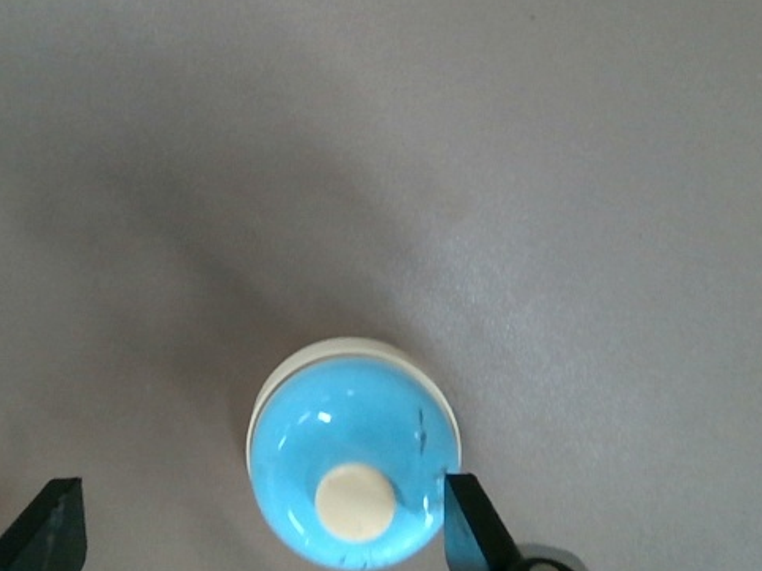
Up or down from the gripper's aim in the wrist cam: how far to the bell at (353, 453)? 13 mm up
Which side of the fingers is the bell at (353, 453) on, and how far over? 23 mm to the right
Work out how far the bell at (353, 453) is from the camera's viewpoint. approximately 155 mm
